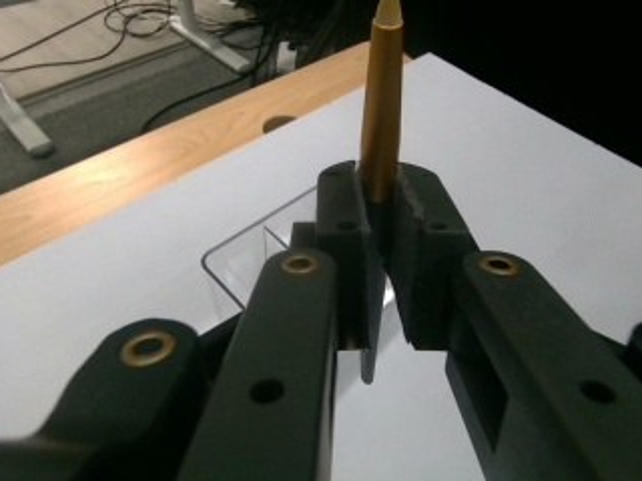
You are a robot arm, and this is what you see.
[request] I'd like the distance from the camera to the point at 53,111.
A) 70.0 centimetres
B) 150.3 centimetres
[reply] B
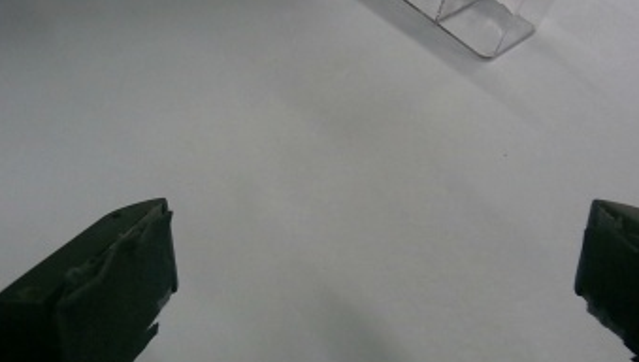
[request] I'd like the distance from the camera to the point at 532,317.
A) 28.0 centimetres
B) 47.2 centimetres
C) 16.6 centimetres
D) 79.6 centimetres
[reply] C
